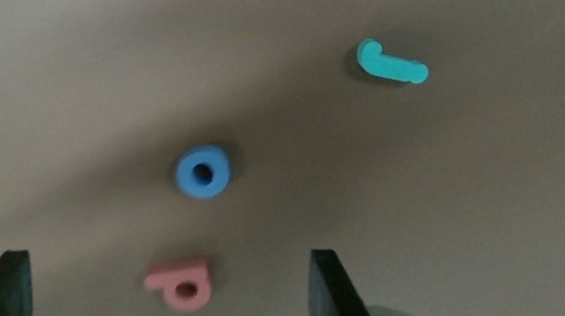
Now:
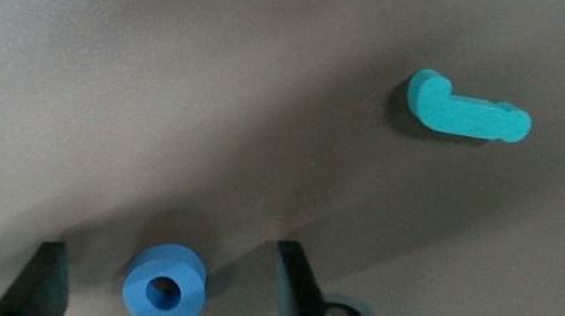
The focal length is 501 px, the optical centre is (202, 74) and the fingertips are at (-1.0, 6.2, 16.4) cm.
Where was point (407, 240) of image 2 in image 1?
[358, 147]
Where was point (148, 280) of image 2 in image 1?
[191, 167]
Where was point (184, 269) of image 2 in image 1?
[215, 158]
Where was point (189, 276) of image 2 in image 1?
[219, 162]
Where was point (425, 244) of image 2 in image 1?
[369, 149]
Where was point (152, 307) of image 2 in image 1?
[194, 185]
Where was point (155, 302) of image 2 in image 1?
[195, 181]
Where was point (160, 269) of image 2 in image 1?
[199, 159]
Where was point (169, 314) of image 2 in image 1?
[205, 188]
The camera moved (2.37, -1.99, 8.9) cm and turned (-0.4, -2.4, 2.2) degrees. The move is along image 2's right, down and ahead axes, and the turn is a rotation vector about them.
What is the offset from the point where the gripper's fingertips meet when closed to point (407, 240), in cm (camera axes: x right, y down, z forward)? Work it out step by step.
In image 1: (358, 147)
Lens distortion: small
With the camera's turn undone = (358, 147) rotated by (0.4, 2.4, -2.2) degrees = (384, 138)
Disparity in y = 138 − 240 = -102 px
Pixels from centre = 138 − 74 = 64 px
Depth = (focal length × move down − pixels from centre × move ahead) ÷ disparity = (501 × (-1.99) − 64 × 8.9) ÷ (-102) = (-996.99 − 569.6) ÷ (-102) = -1566.59 ÷ (-102) = 15.4 cm
Right of the camera = (x − centre x) × depth ÷ focal length = (407 − 202) × 15.4 ÷ 501 = 6.3 cm
Down from the camera = (y − centre y) × depth ÷ focal length = (240 − 74) × 15.4 ÷ 501 = 5.1 cm
Offset = (right, down, depth) − fingertips = (6.3, 5.1, 15.4) − (-1.0, 6.2, 16.4) = (7.3, -1.1, -1.0) cm
Would closing now pinch that exact spot? no
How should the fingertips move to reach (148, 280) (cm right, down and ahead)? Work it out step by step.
In image 1: (191, 167)
Lens distortion: small
With the camera's turn undone = (191, 167) rotated by (0.4, 2.4, -2.2) degrees = (215, 163)
Disparity in y = 163 − 280 = -117 px
Pixels from centre = 163 − 74 = 89 px
Depth = (focal length × move down − pixels from centre × move ahead) ÷ disparity = (501 × (-1.99) − 89 × 8.9) ÷ (-117) = (-996.99 − 792.1) ÷ (-117) = -1789.09 ÷ (-117) = 15.3 cm
Right of the camera = (x − centre x) × depth ÷ focal length = (148 − 202) × 15.3 ÷ 501 = -1.6 cm
Down from the camera = (y − centre y) × depth ÷ focal length = (280 − 74) × 15.3 ÷ 501 = 6.3 cm
Offset = (right, down, depth) − fingertips = (-1.6, 6.3, 15.3) − (-1.0, 6.2, 16.4) = (-0.6, 0.1, -1.1) cm
Would closing now pinch that exact spot? yes
